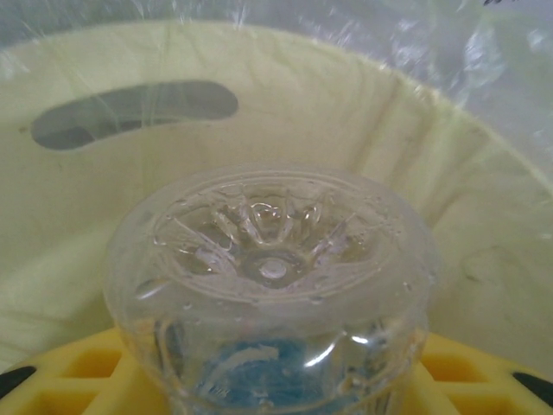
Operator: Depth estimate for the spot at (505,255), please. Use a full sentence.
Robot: From the viewpoint of this photo, the spot at (505,255) is 12.3 centimeters away.
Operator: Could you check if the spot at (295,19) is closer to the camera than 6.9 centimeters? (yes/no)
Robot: No.
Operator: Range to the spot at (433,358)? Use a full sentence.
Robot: Measured from the camera, the spot at (433,358) is 6.9 centimeters away.
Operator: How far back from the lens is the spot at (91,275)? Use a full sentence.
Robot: The distance from the camera to the spot at (91,275) is 22.5 centimeters.
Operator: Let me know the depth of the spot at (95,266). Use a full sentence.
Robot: The spot at (95,266) has a depth from the camera of 22.3 centimeters.
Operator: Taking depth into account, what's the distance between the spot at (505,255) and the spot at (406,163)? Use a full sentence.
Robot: The spot at (406,163) lies at a distance from the spot at (505,255) of about 4.9 centimeters.
